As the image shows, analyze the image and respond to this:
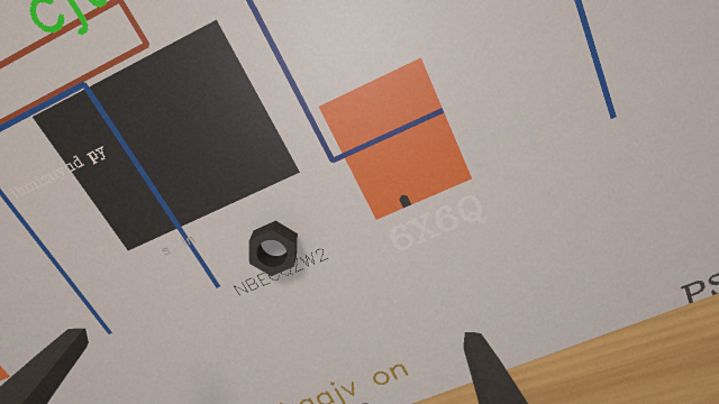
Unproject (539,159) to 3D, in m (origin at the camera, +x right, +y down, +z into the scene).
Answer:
(0.062, -0.014, 0.185)

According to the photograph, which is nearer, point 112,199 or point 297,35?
point 297,35

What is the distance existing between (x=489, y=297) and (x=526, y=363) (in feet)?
0.120

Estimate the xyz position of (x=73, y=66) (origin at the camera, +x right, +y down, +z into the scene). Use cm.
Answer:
(-9.3, -4.4, 17.4)

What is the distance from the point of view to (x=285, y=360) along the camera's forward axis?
218 millimetres

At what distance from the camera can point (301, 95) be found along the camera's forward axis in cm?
17.7

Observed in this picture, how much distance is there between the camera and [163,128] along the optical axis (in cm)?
18.2

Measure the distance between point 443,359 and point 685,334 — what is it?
9.6cm

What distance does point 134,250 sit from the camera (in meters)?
0.200

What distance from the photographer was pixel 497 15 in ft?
0.549

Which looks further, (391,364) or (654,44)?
(391,364)

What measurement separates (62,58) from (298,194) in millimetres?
88

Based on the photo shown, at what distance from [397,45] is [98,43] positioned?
0.095 m

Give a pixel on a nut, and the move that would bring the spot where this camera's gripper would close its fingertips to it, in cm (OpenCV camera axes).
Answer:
[269, 259], offset (-1.0, -1.6, 4.8)

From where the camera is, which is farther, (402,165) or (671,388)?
(671,388)

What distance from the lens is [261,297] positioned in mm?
207

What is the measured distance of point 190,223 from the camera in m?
0.195

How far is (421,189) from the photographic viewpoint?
0.189 m
